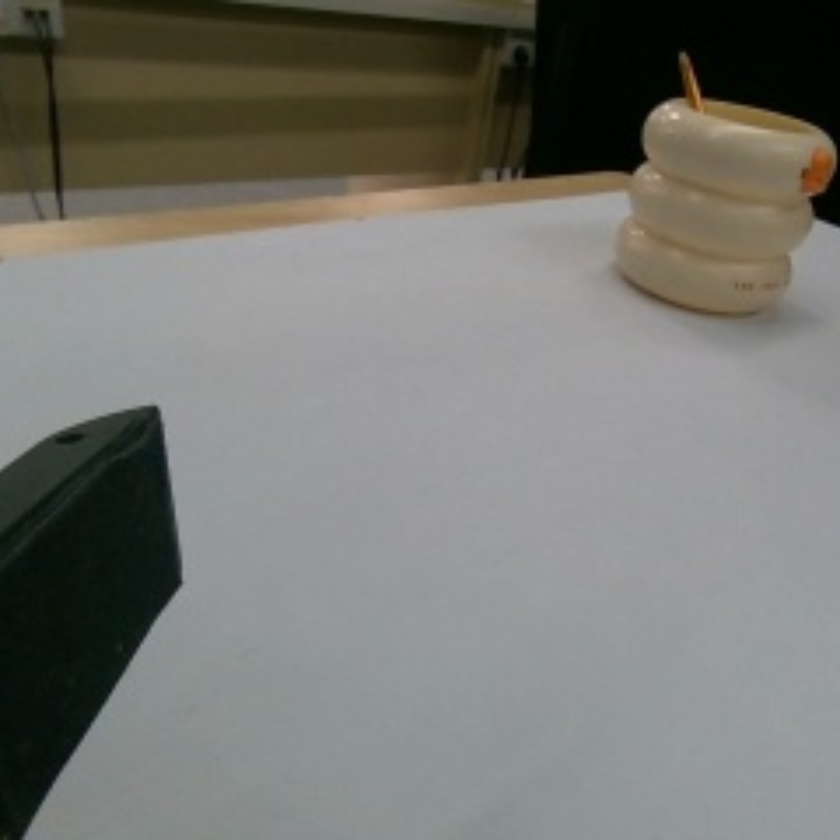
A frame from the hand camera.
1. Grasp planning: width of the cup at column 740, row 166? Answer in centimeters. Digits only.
9.7
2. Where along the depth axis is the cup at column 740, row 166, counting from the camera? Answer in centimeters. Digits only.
37.9
